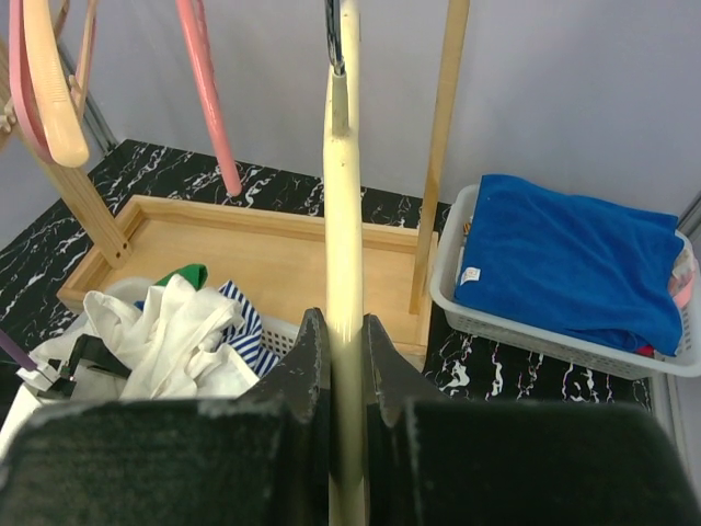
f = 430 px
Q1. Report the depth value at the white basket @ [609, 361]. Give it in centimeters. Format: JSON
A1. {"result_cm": 56.5}

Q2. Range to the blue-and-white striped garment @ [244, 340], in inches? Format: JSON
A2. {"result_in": 18.9}

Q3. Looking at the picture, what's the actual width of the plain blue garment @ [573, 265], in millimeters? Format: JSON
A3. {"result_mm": 273}

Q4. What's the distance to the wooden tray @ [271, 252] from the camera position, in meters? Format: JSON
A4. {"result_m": 0.759}

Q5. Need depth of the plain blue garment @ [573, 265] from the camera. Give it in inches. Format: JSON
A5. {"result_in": 23.3}

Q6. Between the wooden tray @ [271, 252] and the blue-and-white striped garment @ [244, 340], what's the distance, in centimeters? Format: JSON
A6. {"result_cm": 29.9}

